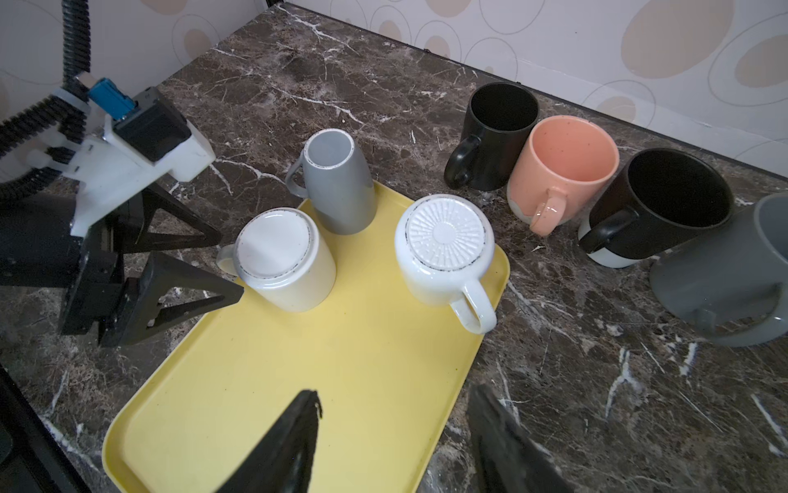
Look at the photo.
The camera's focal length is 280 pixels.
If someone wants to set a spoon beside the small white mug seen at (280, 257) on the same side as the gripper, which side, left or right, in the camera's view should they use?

right

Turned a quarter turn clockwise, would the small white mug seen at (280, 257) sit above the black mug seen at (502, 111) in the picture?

yes

